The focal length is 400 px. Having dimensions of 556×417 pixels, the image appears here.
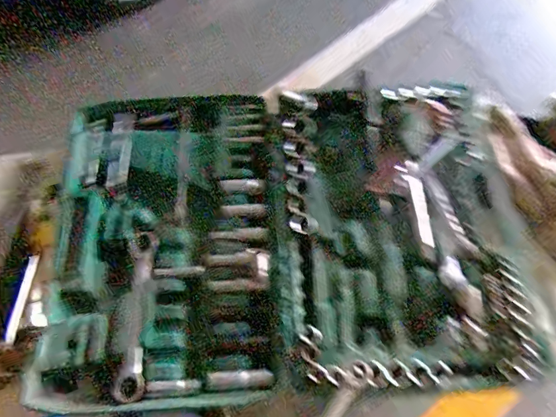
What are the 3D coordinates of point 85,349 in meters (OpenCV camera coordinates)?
(-0.238, 0.174, 0.489)

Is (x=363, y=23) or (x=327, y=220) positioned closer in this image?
(x=327, y=220)

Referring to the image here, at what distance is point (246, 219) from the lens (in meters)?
0.544

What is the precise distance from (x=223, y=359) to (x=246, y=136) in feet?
1.012

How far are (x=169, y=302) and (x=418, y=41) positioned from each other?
139.4 centimetres

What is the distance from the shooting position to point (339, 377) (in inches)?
17.98

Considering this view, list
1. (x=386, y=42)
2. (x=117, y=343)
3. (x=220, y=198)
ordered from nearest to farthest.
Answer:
(x=117, y=343) → (x=220, y=198) → (x=386, y=42)

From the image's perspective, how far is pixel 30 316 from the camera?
1.534 feet

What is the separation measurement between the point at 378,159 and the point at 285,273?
0.201 meters

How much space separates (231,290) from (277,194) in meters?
0.144

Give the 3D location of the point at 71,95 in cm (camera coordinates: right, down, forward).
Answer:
(-25.9, -14.2, 49.7)

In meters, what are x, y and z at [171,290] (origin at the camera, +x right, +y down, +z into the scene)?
(-0.139, 0.107, 0.517)

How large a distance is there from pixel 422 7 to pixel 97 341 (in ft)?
5.466

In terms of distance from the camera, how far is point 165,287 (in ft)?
1.700

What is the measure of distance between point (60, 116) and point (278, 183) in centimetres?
31.5

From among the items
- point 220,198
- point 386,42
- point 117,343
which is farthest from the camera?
point 386,42

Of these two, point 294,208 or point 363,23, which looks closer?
point 294,208

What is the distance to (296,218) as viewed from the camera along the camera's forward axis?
0.528m

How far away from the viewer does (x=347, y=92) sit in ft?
1.898

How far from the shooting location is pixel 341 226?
1.746 ft

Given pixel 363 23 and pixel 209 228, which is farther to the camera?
pixel 363 23

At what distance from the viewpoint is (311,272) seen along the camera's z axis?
0.522 m

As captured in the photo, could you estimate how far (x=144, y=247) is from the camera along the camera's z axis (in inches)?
21.15
